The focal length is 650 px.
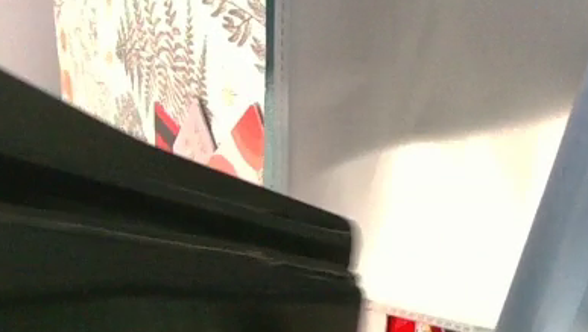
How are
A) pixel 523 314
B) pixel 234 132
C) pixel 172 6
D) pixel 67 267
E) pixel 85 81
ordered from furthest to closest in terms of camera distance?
pixel 85 81 → pixel 172 6 → pixel 234 132 → pixel 523 314 → pixel 67 267

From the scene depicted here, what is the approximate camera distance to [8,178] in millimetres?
87

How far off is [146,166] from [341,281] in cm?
3.0

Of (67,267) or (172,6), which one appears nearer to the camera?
(67,267)

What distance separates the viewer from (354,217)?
0.132 meters

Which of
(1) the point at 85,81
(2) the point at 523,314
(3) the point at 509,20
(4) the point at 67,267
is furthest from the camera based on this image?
(1) the point at 85,81

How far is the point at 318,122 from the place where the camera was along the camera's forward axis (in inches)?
4.81

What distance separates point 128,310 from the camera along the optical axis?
3.02 inches

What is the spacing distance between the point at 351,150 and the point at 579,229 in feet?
0.148

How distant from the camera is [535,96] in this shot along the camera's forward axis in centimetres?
10.7

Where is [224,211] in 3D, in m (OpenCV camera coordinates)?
(-0.009, 0.006, 0.093)

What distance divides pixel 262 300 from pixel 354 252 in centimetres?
2.3

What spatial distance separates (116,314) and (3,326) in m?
0.011

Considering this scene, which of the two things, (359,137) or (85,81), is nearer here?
(359,137)

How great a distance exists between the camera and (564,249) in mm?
115

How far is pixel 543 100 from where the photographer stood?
107mm

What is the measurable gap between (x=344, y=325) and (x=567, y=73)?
0.055 metres

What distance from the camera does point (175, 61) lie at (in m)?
0.328

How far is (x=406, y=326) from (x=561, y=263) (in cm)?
7.1

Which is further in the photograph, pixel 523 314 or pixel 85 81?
pixel 85 81

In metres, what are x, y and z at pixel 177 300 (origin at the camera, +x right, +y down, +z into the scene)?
(-0.013, 0.016, 0.080)

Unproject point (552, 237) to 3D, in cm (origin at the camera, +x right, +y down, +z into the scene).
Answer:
(4.7, 1.3, 11.3)

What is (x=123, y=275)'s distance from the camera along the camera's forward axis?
0.254ft
